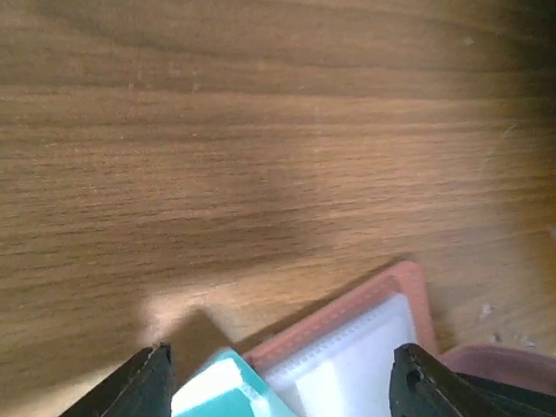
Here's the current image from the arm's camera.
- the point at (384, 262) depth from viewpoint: 13.2 centimeters.
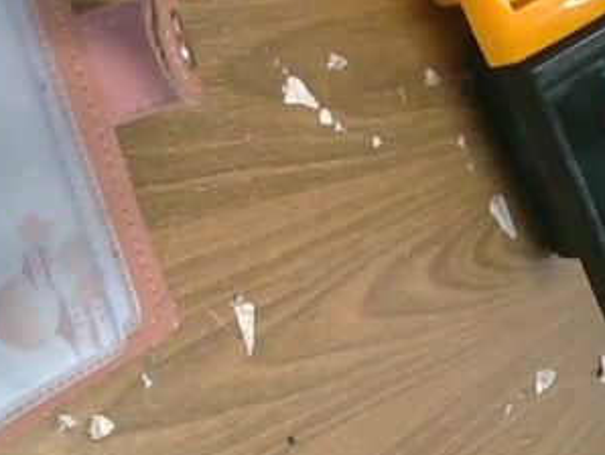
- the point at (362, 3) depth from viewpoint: 22.4 centimeters.
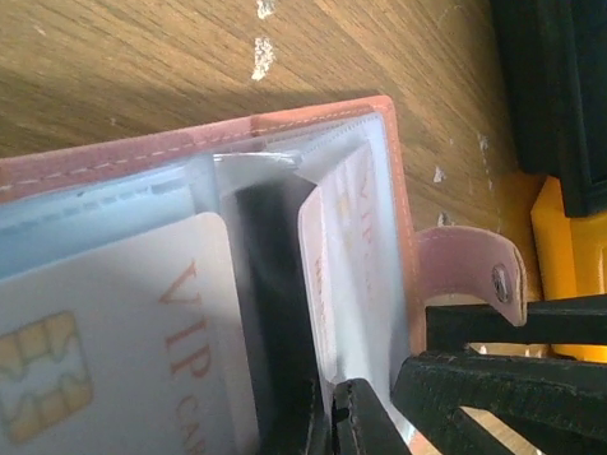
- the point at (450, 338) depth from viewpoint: 14.8 centimeters.
